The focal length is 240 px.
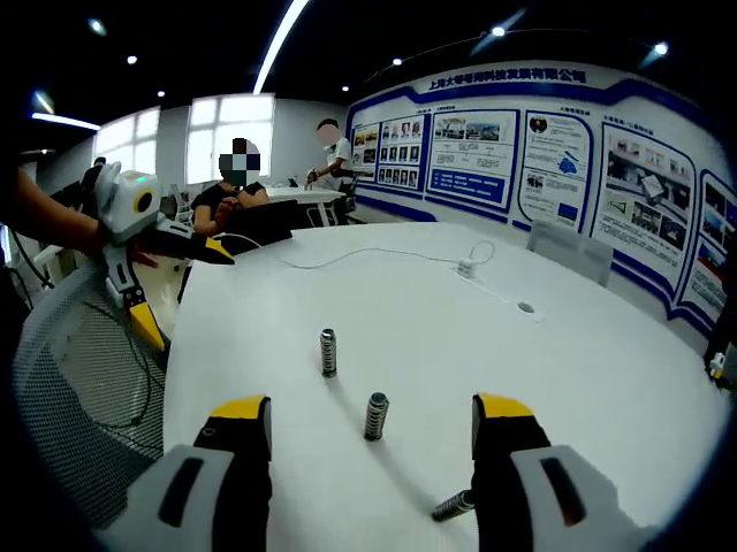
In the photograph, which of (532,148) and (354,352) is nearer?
(354,352)

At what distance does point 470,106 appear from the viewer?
193.2 centimetres

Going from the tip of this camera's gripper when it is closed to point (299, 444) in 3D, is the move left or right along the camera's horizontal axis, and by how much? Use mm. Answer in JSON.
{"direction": "left", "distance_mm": 66}

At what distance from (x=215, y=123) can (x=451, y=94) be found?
3839 millimetres

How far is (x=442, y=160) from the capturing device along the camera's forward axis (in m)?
2.497

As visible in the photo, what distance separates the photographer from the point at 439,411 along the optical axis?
0.701 ft

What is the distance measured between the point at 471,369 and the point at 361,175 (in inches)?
172.19

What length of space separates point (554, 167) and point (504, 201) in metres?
0.638

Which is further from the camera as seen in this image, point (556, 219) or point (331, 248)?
point (556, 219)

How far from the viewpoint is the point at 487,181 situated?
2.085 metres

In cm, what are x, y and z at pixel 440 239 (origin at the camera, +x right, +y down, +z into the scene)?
(24.2, -16.1, 83.7)

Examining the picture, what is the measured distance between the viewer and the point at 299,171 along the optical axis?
13.473ft

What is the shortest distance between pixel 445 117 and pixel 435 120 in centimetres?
14.9

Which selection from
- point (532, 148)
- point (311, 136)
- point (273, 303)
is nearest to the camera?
point (273, 303)

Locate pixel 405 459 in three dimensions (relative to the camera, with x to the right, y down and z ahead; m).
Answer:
(0.028, 0.147, 0.164)

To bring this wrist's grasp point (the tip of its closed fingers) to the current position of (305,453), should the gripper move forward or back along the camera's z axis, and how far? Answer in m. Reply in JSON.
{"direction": "forward", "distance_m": 0.036}

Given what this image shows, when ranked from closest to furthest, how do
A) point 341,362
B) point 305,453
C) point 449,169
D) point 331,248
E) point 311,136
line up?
point 305,453
point 341,362
point 331,248
point 449,169
point 311,136

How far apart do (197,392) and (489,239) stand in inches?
42.80

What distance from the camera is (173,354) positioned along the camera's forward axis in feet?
0.745

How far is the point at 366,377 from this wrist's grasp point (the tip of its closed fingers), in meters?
0.134

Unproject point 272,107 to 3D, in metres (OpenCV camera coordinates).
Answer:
(-1.846, -3.260, 3.292)

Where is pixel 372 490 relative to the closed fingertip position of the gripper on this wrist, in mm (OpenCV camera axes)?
(-4, 96, 11)

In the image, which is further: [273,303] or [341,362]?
[273,303]

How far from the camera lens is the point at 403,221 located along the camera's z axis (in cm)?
341.1

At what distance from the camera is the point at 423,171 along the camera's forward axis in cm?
281.0

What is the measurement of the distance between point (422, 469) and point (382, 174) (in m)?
3.875

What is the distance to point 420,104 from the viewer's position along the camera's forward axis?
248.5cm
